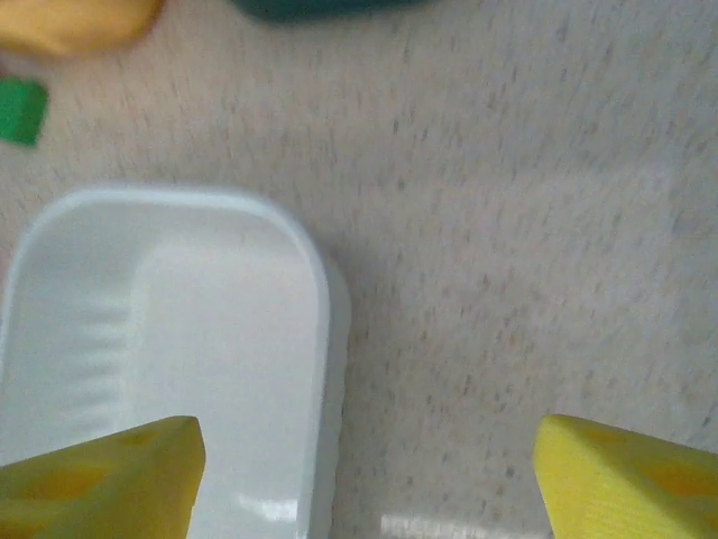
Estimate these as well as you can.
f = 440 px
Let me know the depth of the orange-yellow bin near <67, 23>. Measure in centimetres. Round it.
Somewhere near 25 centimetres.
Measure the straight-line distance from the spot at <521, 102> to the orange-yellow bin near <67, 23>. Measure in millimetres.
Roughly 256 millimetres.
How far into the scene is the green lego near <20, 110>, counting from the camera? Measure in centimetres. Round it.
Somewhere near 28 centimetres.
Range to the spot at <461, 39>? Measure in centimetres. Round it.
It's about 22 centimetres away.
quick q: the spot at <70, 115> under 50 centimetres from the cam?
yes
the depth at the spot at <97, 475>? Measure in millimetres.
Close to 69 millimetres.
